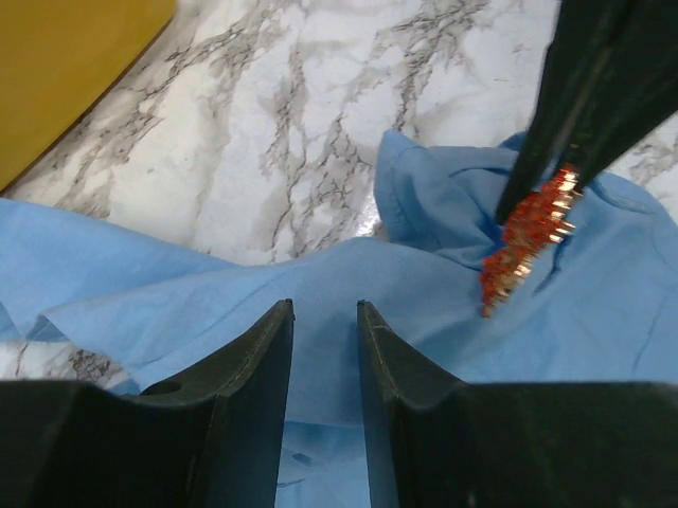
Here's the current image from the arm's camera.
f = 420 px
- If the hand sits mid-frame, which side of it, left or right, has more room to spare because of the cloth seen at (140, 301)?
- Right.
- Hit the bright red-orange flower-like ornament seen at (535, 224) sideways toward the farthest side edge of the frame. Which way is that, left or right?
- Left.
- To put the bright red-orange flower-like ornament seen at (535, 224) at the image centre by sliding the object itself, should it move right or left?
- Left.
